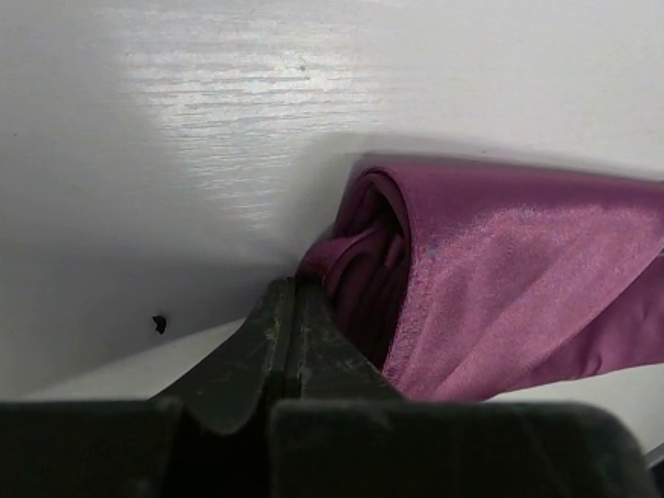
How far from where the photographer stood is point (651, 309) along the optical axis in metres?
0.265

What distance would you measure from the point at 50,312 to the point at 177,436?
0.290 feet

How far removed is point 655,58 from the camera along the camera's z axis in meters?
0.183

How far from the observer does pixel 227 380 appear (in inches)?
3.38

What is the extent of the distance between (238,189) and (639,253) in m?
0.160

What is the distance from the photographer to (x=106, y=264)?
11.6 cm

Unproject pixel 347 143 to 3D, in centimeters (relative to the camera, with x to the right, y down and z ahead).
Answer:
(0.3, -2.4, 13.3)

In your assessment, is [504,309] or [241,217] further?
[504,309]

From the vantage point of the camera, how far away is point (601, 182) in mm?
194

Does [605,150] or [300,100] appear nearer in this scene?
[300,100]

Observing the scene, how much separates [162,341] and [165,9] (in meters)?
0.074

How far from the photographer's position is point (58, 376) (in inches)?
4.91

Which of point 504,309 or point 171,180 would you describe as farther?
point 504,309

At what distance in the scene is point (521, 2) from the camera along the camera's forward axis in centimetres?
13.8

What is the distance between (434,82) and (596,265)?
0.102 meters

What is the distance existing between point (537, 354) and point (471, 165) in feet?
0.282

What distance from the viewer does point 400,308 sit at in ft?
0.484

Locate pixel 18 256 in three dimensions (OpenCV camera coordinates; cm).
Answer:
(-5.6, 0.1, 10.5)

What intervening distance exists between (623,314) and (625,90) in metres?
0.110

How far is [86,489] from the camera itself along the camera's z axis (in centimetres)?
3.2

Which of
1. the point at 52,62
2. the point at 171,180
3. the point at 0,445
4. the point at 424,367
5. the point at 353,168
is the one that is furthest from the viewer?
the point at 424,367

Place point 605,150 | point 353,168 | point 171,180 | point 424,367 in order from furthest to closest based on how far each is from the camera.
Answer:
1. point 605,150
2. point 424,367
3. point 353,168
4. point 171,180

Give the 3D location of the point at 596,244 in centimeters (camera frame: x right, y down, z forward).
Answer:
(8.7, -0.2, 19.6)
